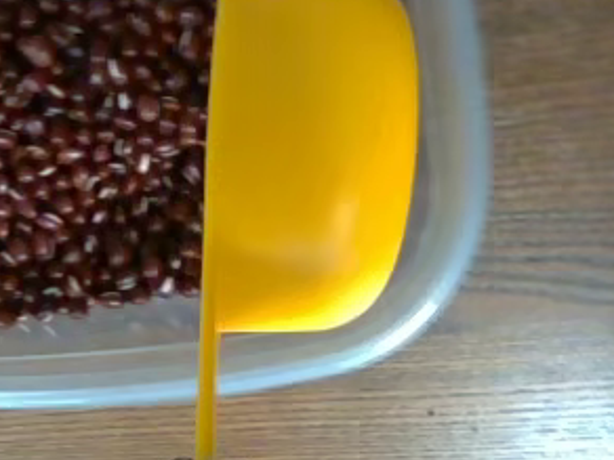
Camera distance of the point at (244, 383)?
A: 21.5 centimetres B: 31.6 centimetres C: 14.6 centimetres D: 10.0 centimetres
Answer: C
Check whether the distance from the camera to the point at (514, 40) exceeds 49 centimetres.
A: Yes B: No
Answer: B
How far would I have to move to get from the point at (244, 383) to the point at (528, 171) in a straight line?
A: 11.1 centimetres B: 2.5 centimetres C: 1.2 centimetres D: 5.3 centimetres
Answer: A
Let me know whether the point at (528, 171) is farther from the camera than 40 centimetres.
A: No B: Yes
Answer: A
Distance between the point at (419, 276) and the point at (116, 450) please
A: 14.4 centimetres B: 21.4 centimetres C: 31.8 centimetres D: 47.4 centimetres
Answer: A
